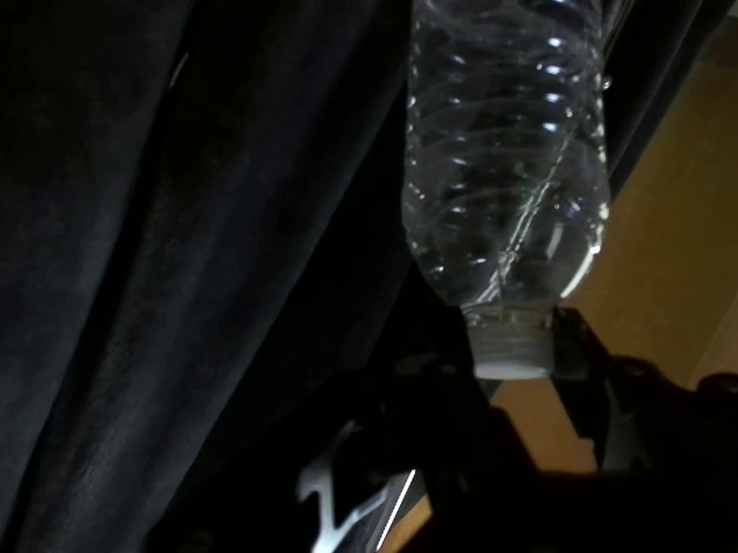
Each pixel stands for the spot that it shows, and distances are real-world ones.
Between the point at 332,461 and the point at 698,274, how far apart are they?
85.6 centimetres

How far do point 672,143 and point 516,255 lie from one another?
0.855m

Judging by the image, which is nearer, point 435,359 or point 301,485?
point 301,485

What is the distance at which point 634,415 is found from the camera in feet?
0.328

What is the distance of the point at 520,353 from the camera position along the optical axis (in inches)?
5.89

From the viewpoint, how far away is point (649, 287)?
2.767 feet

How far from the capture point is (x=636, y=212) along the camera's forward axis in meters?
0.876

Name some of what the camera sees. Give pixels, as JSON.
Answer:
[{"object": "bottle", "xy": [507, 153]}]

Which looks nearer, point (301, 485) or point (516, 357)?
point (301, 485)

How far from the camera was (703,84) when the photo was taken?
33.07 inches

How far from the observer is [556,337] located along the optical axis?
15.7 cm

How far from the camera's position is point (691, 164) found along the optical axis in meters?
0.834

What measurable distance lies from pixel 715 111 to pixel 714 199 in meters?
0.136

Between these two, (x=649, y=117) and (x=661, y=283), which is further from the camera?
(x=661, y=283)

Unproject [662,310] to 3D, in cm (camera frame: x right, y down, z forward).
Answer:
(44.4, 5.2, 82.8)

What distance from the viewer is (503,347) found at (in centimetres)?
15.0

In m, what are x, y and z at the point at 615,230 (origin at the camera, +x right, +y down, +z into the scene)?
(0.399, -0.074, 0.890)
